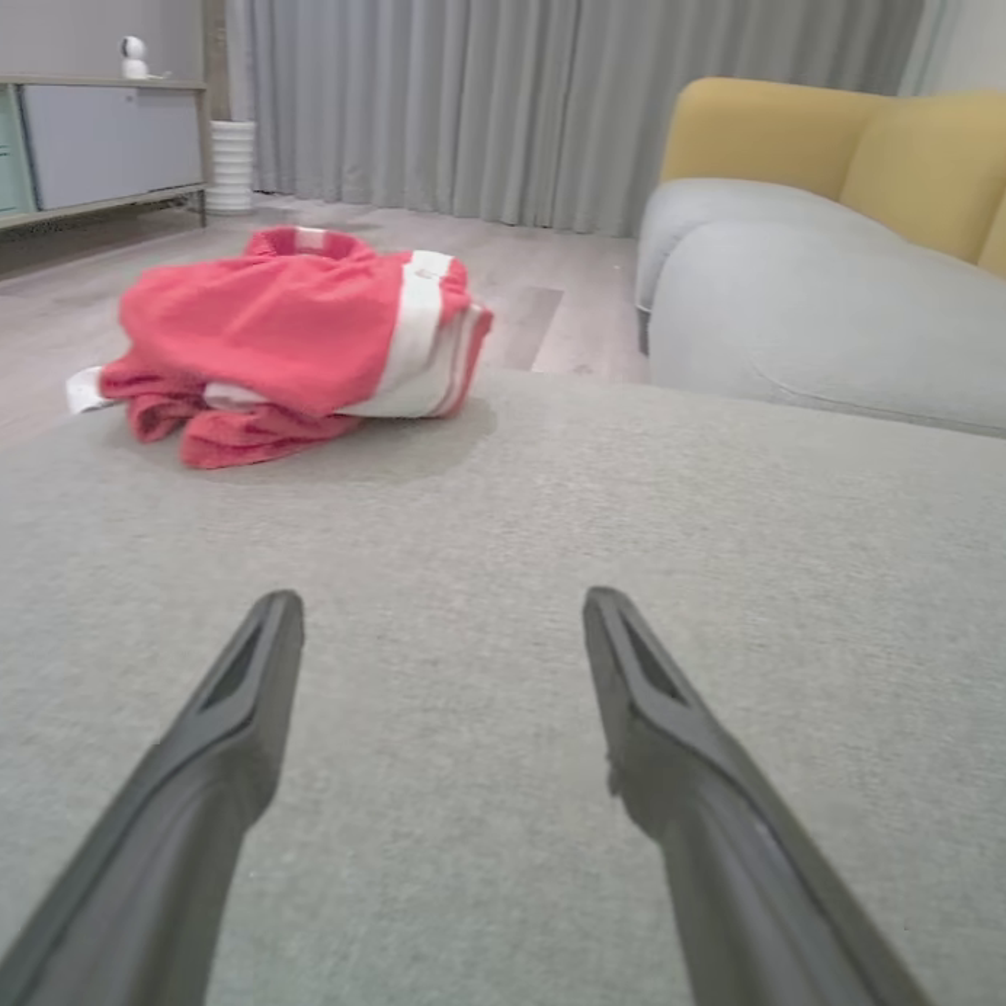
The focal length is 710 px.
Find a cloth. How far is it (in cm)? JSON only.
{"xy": [306, 336], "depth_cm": 32.4}
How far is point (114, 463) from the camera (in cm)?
34.2
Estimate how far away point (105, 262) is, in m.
2.241
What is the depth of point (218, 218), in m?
3.033
